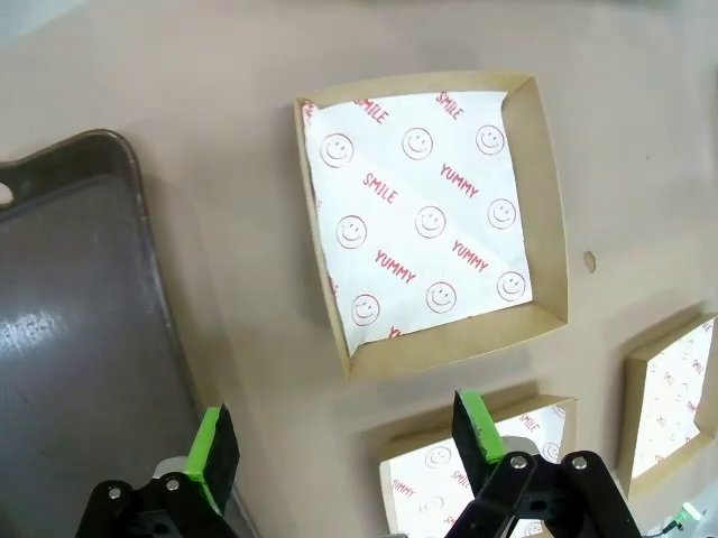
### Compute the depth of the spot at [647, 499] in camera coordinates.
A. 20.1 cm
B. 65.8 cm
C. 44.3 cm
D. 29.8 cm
D.

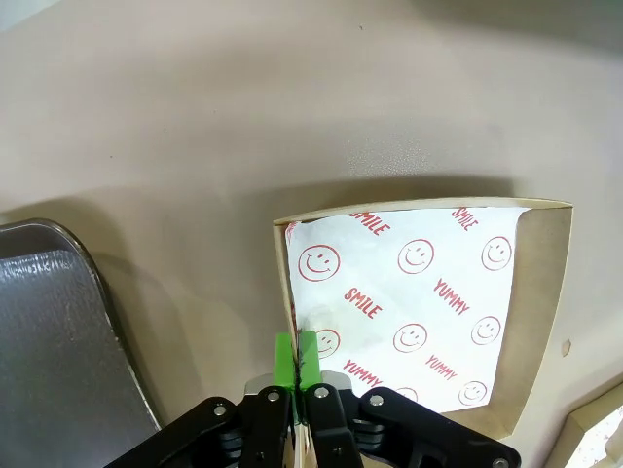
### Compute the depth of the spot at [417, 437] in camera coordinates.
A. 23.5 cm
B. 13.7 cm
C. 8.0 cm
C.

